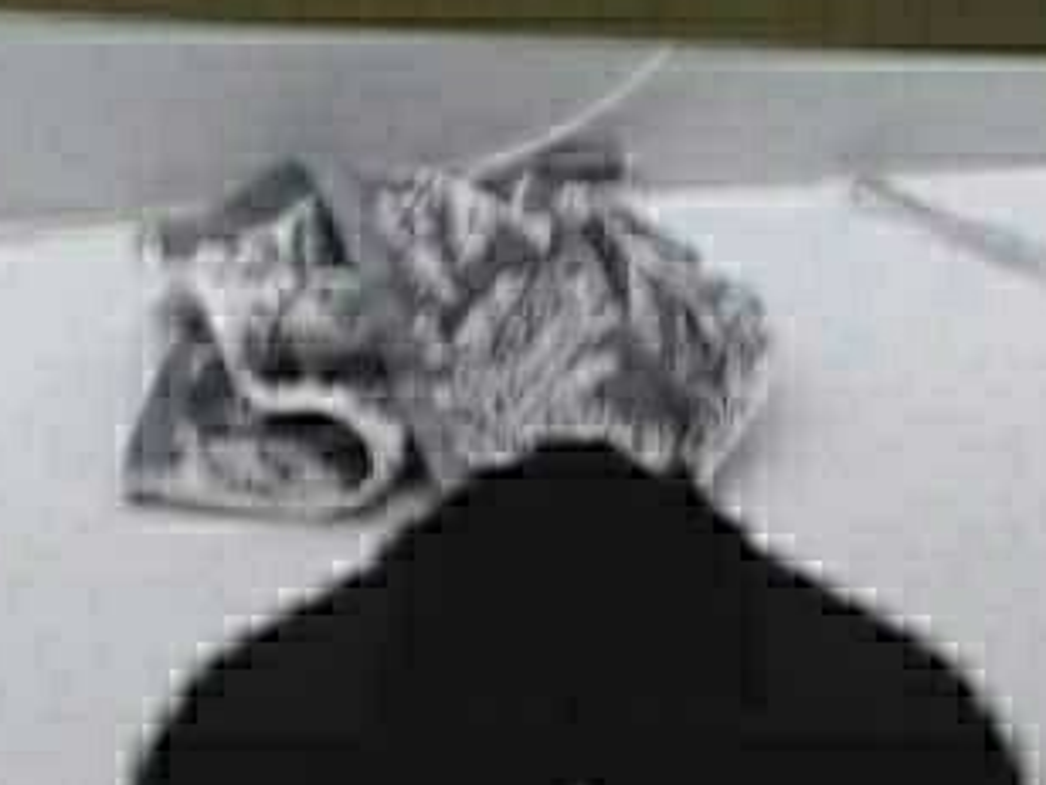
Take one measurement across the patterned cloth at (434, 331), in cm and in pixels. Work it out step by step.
True span: about 20.9 cm
Endpoints: (155, 345), (762, 315)
Span in the image = sqrt((762 - 155)^2 + (345 - 315)^2) = 608 px
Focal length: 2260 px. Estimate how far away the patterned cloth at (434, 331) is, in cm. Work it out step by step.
Distance from the camera = focal length * true span / span in the image = 2260 * 20.9 / 608 = 77.7 cm
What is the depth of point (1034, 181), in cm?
92.1
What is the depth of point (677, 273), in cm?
78.7
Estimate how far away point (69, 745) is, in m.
0.670
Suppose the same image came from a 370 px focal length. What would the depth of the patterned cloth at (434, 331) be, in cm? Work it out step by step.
Distance from the camera = focal length * true span / span in the image = 370 * 20.9 / 608 = 12.7 cm
